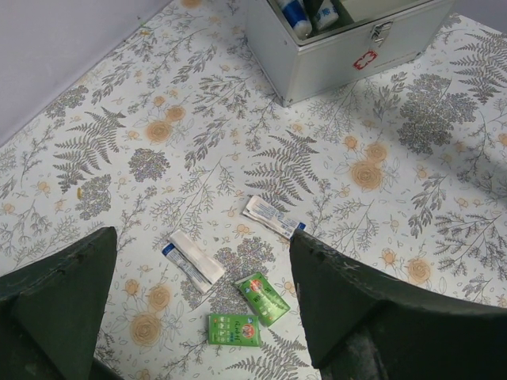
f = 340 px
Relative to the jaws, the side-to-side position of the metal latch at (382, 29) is 24 centimetres to the right.
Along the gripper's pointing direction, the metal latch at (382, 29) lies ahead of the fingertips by 37 centimetres.
